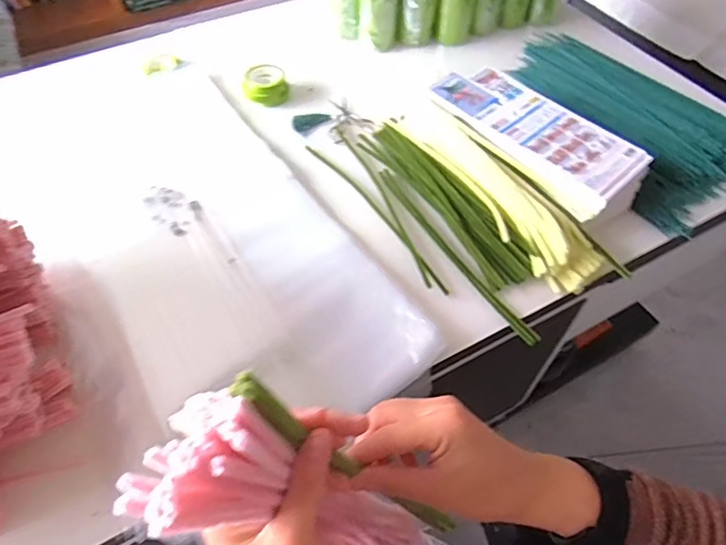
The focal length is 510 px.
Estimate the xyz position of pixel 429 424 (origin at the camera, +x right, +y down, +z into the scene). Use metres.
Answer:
(0.039, 0.090, 0.305)

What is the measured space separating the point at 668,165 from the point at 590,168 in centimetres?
15.0

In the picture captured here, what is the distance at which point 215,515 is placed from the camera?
214 mm

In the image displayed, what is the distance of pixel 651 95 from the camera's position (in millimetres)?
790

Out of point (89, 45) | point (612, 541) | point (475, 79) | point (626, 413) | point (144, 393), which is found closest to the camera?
point (612, 541)

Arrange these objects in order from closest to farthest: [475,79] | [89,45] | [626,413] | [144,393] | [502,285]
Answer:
[144,393] → [502,285] → [475,79] → [626,413] → [89,45]

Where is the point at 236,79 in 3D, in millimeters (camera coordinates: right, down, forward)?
(-201, -308, 819)

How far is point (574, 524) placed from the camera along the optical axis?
31.2 cm

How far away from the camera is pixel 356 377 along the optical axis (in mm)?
511

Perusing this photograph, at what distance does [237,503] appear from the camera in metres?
0.225

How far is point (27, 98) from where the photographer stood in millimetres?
750

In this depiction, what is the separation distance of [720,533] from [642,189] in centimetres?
45.0

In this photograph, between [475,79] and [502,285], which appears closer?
[502,285]

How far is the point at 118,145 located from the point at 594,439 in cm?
103.9

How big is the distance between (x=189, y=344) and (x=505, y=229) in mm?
372

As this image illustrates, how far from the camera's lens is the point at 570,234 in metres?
0.587

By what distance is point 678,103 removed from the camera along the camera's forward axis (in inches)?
31.13

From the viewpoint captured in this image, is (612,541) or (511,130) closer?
(612,541)

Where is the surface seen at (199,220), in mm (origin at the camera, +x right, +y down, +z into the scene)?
(-199, -64, 628)

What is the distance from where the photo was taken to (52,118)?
739 millimetres

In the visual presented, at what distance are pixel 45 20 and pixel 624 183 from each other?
7.590ft

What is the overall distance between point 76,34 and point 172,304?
2.033m

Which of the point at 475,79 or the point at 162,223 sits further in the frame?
the point at 475,79
